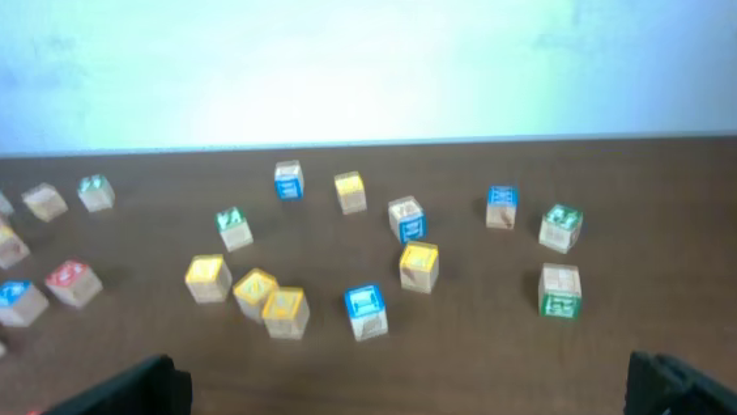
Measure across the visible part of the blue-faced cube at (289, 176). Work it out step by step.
Physical size ≈ 5.1 cm
Edges: (289, 161), (289, 199)
Size in pixels = 199 - 161 = 38 px
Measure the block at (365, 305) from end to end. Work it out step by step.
Physical size ≈ 4.3 cm
Edges: (360, 287), (373, 335)
Size in pixels = √((373 - 360)² + (335 - 287)²) = 50 px
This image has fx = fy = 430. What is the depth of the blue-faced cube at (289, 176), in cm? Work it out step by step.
Depth = focal length · physical size / size in pixels = 430 · 5.1 / 38 = 57.7 cm
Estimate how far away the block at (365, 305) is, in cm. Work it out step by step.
Depth = focal length · physical size / size in pixels = 430 · 4.3 / 50 = 37.0 cm
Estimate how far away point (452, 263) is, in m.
0.433
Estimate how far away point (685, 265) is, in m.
0.403
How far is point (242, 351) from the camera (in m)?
0.373
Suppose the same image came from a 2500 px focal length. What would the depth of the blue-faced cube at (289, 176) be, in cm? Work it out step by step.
Depth = focal length · physical size / size in pixels = 2500 · 5.1 / 38 = 335.5 cm
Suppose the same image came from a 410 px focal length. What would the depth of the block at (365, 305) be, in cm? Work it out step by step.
Depth = focal length · physical size / size in pixels = 410 · 4.3 / 50 = 35.3 cm
